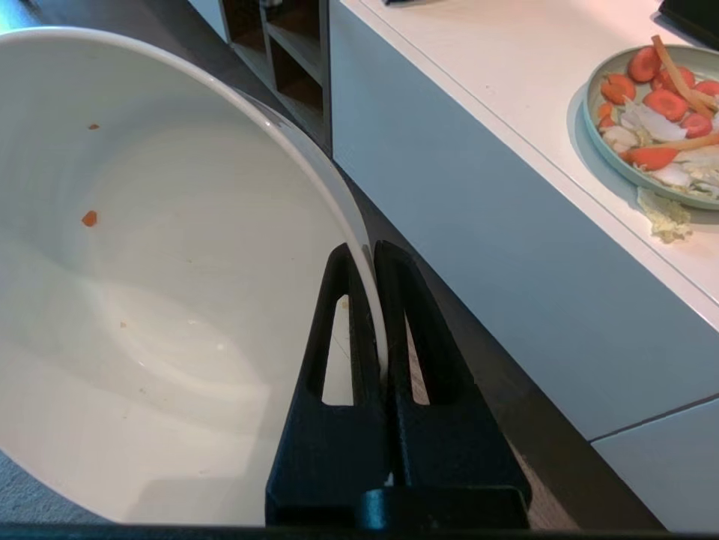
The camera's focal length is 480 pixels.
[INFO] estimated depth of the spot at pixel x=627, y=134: 44.7 cm
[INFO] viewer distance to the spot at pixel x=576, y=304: 49.6 cm
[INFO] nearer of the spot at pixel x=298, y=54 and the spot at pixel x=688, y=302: the spot at pixel x=688, y=302
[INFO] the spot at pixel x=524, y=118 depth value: 47.6 cm
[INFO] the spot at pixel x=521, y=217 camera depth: 49.7 cm
